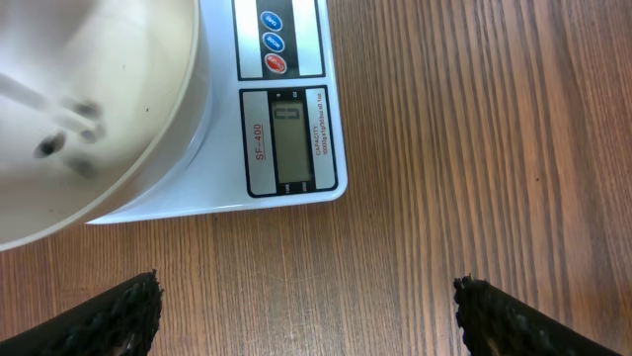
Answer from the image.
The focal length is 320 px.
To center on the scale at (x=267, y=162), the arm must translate left.
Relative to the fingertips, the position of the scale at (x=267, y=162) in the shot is higher.
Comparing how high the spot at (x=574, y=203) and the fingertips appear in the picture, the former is higher.
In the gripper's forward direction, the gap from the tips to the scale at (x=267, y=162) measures 11 cm.
